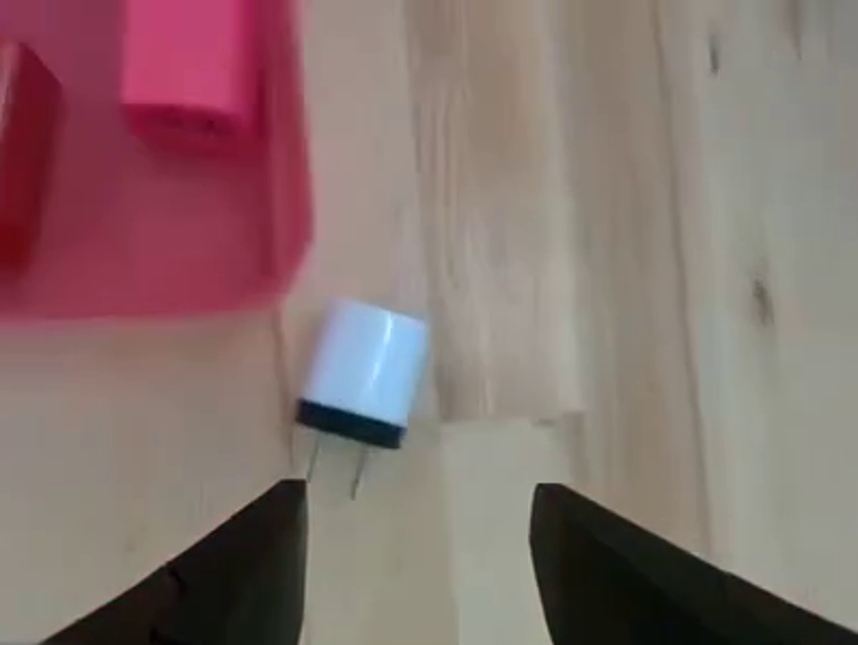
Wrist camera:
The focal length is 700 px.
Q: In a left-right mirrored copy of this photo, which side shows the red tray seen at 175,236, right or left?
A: Right
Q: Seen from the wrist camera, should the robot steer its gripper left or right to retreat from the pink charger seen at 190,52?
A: Right
